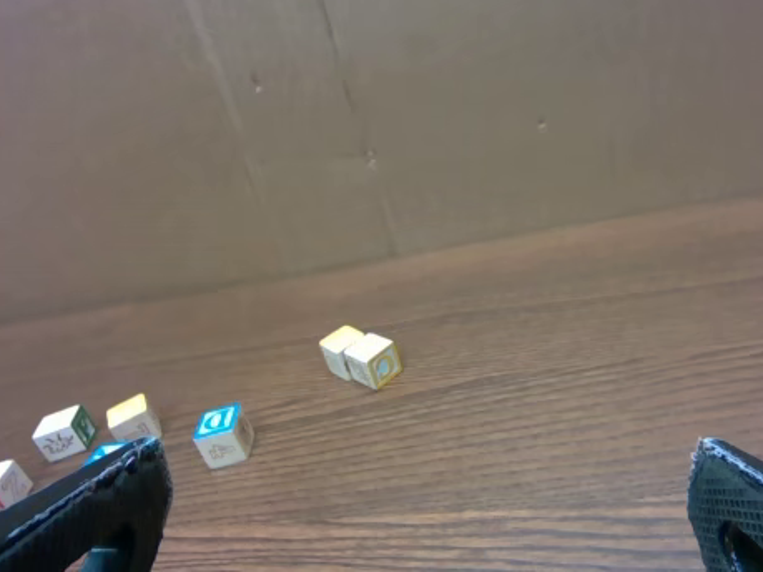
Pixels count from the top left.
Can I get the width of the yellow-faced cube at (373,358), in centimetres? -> 4.2
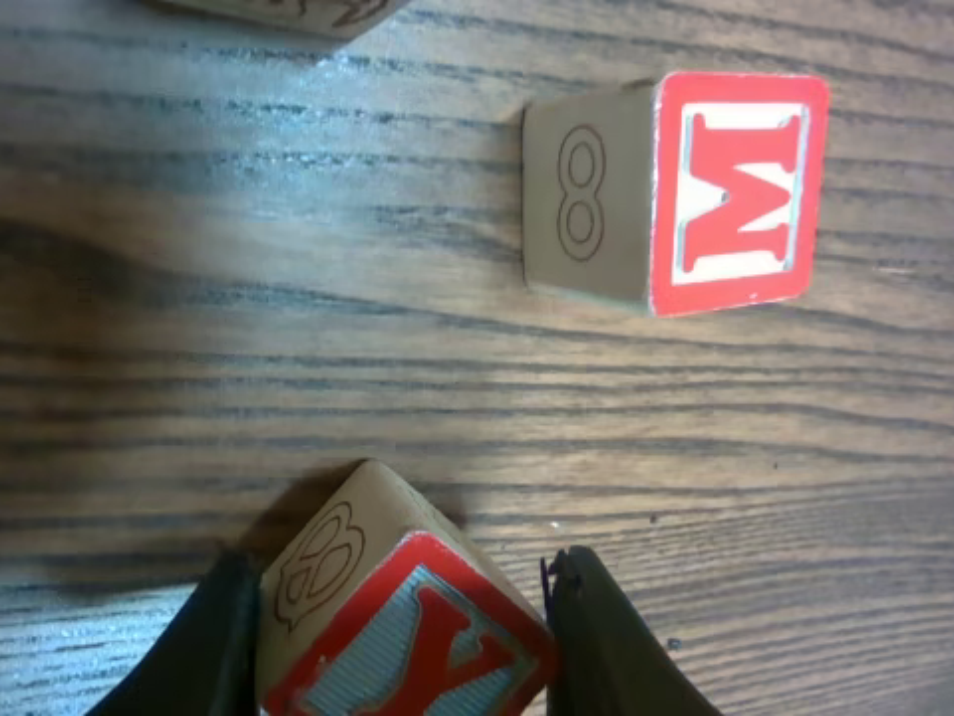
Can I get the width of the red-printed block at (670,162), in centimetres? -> 4.1
